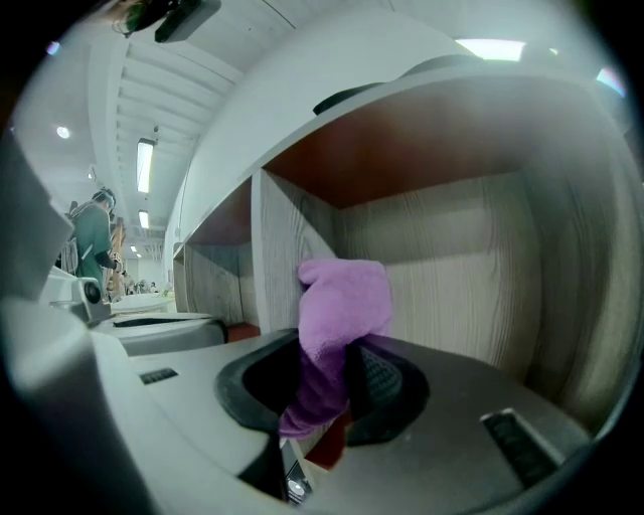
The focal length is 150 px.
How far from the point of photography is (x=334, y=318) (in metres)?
0.085

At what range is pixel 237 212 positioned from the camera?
0.177m

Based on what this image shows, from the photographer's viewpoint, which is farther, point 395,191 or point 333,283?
point 395,191

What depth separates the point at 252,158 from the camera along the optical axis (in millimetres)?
378

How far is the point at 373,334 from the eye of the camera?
0.087 m

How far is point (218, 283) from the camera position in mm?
325

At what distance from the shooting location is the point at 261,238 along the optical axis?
9.7 cm

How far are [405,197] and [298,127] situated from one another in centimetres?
28.7

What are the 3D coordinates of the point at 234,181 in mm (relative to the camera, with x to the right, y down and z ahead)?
(-85, -70, 127)

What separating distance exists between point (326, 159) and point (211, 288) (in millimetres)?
370

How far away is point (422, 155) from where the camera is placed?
97 mm

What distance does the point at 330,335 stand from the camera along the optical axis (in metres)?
0.081

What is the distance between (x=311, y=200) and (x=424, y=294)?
0.542ft

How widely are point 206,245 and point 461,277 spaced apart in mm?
469

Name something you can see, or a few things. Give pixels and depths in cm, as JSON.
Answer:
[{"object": "upright divider", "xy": [286, 247], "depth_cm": 11.6}, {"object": "shelf", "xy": [449, 255], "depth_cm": 13.9}, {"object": "purple cloth", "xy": [341, 299], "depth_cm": 8.9}]

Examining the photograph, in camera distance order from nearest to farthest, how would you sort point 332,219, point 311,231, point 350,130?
point 350,130 → point 311,231 → point 332,219

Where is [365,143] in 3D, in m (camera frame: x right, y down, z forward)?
(0.030, -0.076, 0.088)

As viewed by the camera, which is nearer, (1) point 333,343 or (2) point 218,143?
(1) point 333,343
